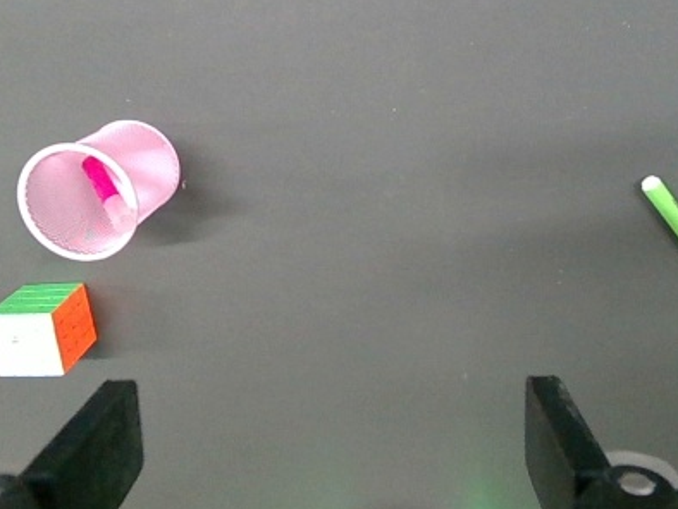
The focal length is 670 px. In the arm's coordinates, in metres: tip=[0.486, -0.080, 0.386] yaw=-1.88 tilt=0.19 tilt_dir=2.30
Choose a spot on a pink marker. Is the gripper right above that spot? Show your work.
Pink marker: pixel (121, 217)
Spot straight below the gripper: (409, 127)
Offset right in the picture: about -0.225 m
Offset up in the picture: about -0.060 m
Picture right, in the arm's axes = (cos(yaw), sin(yaw)) = (cos(-1.88), sin(-1.88)) = (-0.304, -0.953)
Picture up, in the arm's axes = (-sin(yaw), cos(yaw)) = (0.953, -0.304)
Move = offset right * picture right + offset up * picture up = -0.225 * (-0.304, -0.953) + (-0.060) * (0.953, -0.304) = (0.011, 0.233) m
Target = tip + move = (0.486, -0.080) + (0.011, 0.233) = (0.497, 0.153) m
Distance to move = sqrt(0.011^2 + 0.233^2) = 0.233 m
Lined up (within 0.02 m)? 0.233 >= 0.02, so no
